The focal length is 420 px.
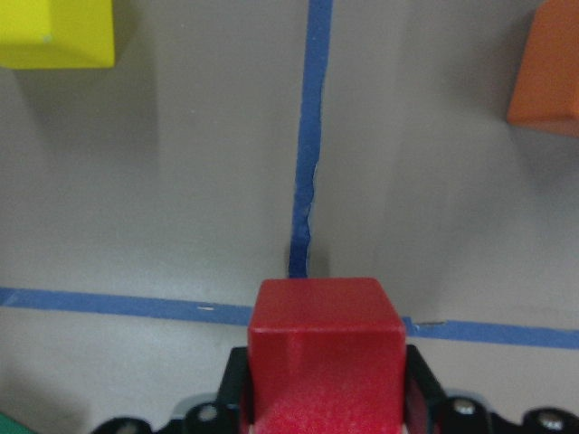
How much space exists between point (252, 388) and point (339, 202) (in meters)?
0.088

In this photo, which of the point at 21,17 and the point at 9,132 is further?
the point at 9,132

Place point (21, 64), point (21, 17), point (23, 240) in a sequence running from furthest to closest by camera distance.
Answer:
point (23, 240) > point (21, 64) > point (21, 17)

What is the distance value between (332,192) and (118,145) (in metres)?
0.098

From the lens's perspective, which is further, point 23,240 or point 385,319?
point 23,240

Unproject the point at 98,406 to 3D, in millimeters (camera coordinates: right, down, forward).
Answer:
(-97, 96, 211)

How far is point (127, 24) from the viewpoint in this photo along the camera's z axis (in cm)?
17.7

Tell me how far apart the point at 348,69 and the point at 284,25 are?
0.032 meters

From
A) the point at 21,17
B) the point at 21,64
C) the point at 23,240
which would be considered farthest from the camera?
the point at 23,240

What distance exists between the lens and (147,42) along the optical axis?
179mm

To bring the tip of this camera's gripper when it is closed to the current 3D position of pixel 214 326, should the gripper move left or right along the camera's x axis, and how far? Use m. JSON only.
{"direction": "left", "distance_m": 0.048}

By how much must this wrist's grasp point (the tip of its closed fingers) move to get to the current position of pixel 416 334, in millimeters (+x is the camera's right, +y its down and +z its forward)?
(47, -2, 38)

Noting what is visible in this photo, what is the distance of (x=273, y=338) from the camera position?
0.437ft

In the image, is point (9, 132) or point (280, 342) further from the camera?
point (9, 132)

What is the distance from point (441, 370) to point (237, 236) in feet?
0.382

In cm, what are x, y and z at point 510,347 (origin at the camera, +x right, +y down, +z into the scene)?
(10.3, 6.2, 19.7)

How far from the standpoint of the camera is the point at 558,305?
0.633 feet

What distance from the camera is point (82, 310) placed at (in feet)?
0.664

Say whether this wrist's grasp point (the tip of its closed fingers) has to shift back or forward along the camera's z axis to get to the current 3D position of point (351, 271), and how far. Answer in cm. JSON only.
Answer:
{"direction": "forward", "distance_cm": 3.4}

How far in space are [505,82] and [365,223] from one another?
0.273 ft

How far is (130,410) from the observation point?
211 mm

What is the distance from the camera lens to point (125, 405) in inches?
8.30

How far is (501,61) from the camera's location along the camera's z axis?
0.574 ft

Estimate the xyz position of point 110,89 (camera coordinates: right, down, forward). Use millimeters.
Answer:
(-79, -55, 183)

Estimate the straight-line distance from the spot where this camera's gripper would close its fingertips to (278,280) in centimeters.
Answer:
3.9

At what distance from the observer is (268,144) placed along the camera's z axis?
0.185m

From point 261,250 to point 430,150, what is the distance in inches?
3.43
